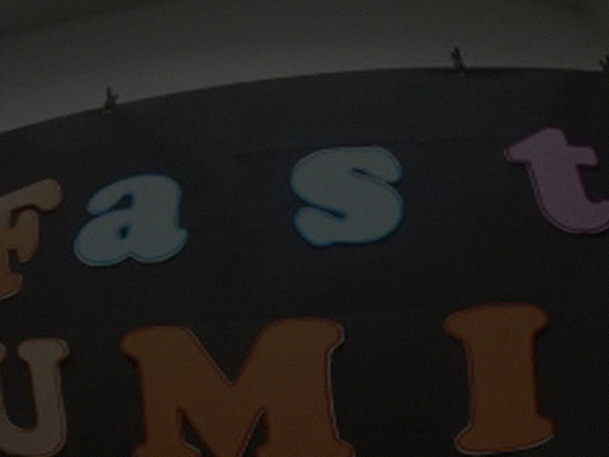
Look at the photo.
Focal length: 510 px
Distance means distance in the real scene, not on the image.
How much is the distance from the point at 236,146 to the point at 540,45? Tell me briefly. About 82 in.
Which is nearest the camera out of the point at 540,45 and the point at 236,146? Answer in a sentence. The point at 236,146 is the nearer one.
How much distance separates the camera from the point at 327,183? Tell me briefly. Estimated at 35 in.
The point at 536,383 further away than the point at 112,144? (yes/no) no
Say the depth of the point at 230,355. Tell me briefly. Depth: 30 in.
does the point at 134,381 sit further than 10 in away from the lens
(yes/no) yes
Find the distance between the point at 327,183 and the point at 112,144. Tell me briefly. ~18 in
